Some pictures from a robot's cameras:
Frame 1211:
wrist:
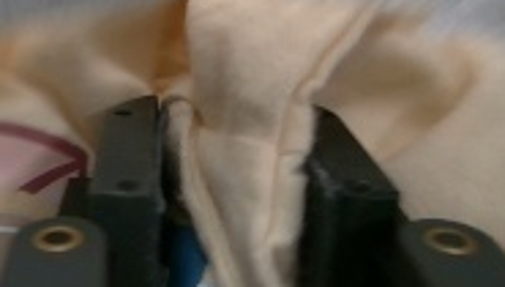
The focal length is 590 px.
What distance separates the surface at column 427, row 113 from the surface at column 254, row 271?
Approximately 5.1 centimetres
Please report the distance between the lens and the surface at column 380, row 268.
Approximately 7.9 centimetres
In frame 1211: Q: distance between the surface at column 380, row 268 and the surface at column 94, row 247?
Approximately 3.7 centimetres
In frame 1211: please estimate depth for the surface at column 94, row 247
Approximately 6.8 centimetres
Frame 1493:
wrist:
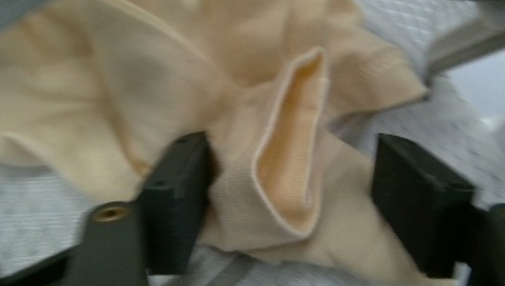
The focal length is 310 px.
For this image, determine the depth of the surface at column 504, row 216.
Approximately 6.3 centimetres
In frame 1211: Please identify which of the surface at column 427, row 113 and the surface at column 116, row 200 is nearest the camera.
The surface at column 116, row 200
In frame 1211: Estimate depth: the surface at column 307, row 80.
Approximately 9.9 centimetres
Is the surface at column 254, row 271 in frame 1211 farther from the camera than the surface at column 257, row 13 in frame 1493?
Nope
